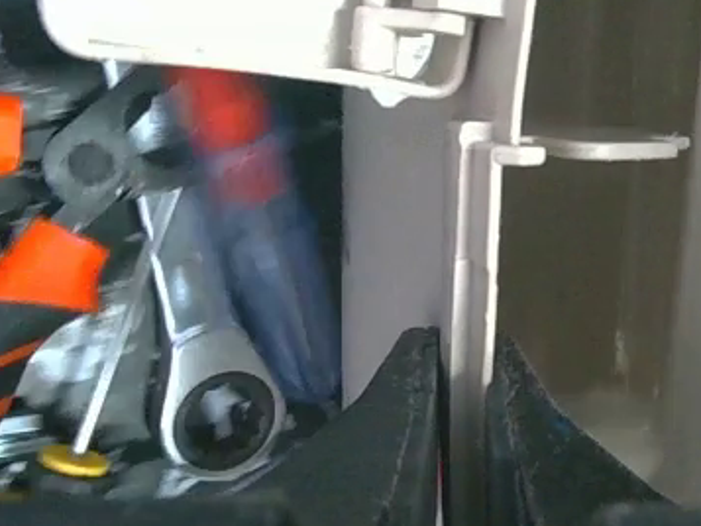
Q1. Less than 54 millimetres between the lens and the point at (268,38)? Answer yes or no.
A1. no

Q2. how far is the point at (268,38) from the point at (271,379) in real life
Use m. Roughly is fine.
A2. 0.12 metres

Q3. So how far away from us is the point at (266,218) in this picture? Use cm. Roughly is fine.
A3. 21 centimetres

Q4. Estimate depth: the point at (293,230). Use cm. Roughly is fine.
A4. 21 centimetres

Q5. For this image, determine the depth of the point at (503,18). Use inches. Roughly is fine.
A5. 5 inches

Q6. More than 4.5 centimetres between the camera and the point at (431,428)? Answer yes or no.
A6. yes

